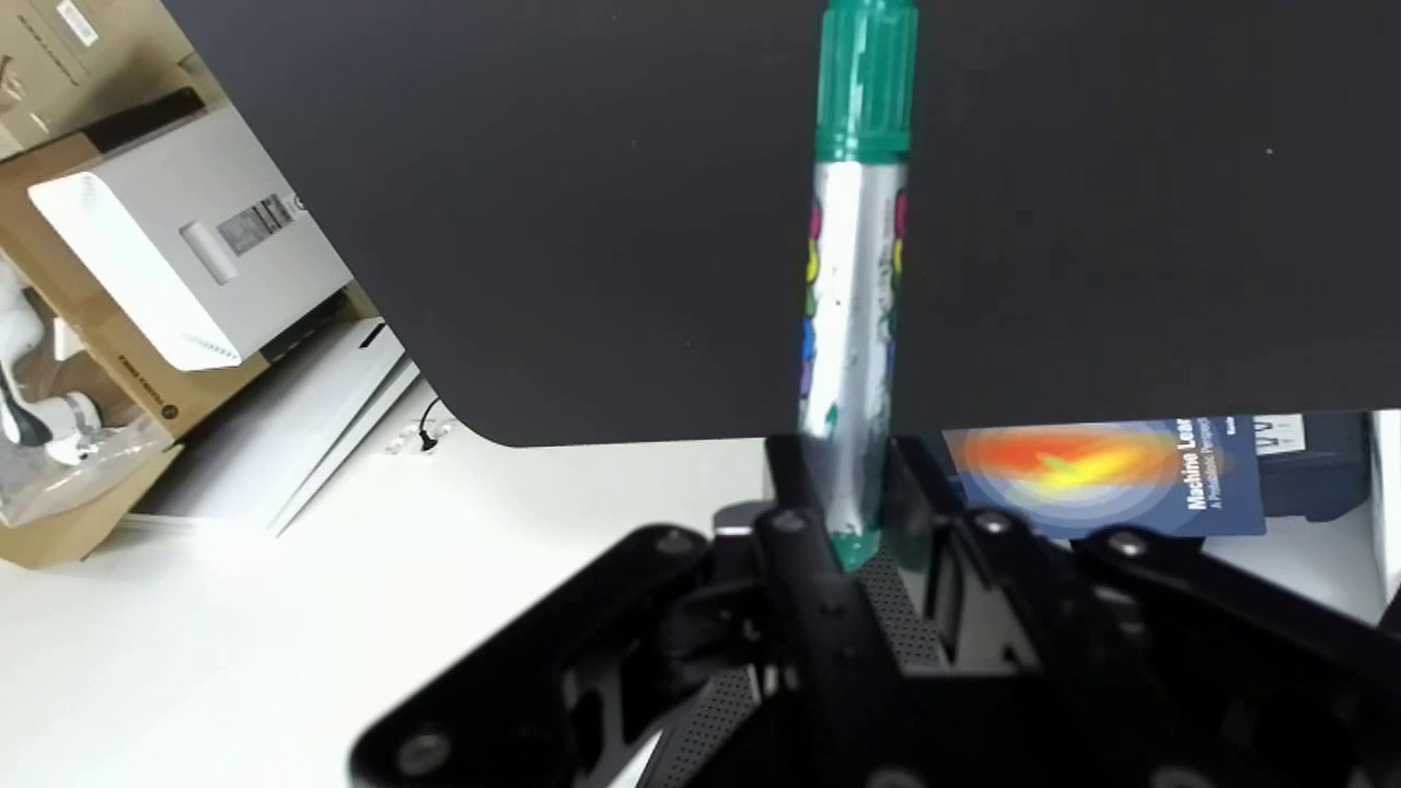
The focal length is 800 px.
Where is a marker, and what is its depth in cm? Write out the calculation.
Pixel: (859, 251)
Edge pixels: (807, 279), (897, 285)
Span in pixels = sqrt((897 - 807)^2 + (285 - 279)^2) = 90 px
Real span ≈ 1.8 cm
Distance = focal length * real span / span in pixels = 800 * 1.8 / 90 = 16.0 cm
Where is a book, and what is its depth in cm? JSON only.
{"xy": [1107, 476], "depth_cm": 70.4}
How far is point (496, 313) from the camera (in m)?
0.55
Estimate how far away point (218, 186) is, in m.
1.28
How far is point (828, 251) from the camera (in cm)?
15.8
